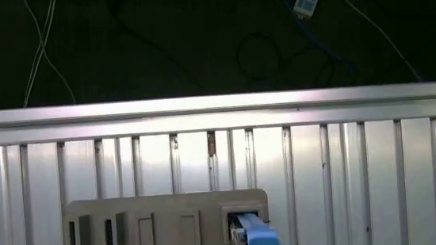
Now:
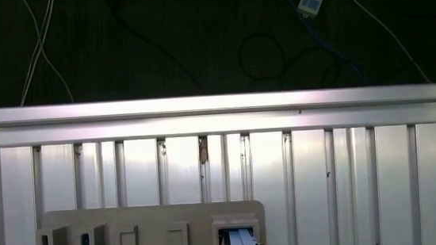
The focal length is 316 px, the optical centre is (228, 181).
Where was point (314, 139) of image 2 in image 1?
[311, 134]
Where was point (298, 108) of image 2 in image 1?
[296, 106]
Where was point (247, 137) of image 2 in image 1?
[251, 132]
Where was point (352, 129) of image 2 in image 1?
[344, 124]
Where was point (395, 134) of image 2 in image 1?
[383, 128]
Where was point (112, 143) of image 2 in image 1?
[129, 138]
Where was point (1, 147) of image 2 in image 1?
[29, 144]
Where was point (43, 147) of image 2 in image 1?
[66, 143]
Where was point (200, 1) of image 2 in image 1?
[199, 3]
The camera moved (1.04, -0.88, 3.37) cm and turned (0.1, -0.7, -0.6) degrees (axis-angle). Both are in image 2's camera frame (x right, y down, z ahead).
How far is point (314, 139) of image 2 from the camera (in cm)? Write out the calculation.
Match in image 1: (311, 134)
Lens distortion: small
Without the rotation = (311, 134) rotated by (-0.1, 0.7, 0.6) degrees = (316, 135)
Disparity in y = 135 - 139 = -4 px, too small to triangulate
Depth ≈ 29.9 cm
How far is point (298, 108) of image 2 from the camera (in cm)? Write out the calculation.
Match in image 1: (296, 106)
Lens distortion: small
Without the rotation = (296, 106) rotated by (-0.1, 0.7, 0.6) degrees = (301, 107)
Disparity in x = 301 - 298 = 3 px, too small to triangulate
Depth ≈ 29.9 cm
